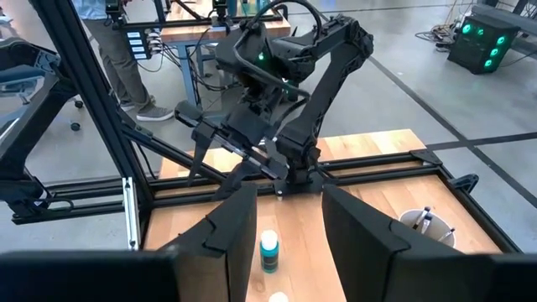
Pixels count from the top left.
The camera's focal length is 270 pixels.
Prompt: Gripper-to-blue pot at (268, 252) alignment offset, please. Measure in metres.
Response: 0.008 meters left; 0.278 meters down

Prompt: How far ahead of the fingertips, in the direction they point, is the blue pot at (268, 252) in metres?
Response: 0.280 meters

